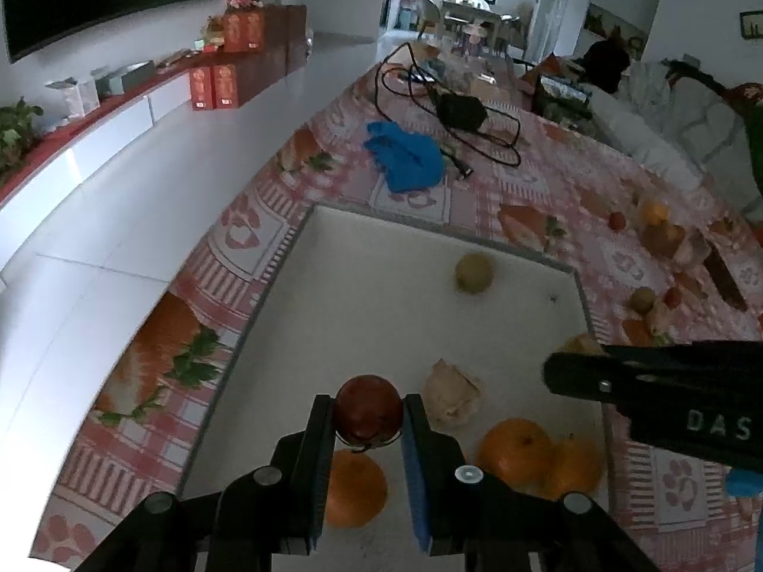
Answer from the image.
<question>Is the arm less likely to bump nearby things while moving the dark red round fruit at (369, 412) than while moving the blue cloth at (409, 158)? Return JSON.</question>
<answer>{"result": "yes"}</answer>
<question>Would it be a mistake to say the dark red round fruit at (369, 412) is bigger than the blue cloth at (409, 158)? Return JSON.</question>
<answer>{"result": "yes"}</answer>
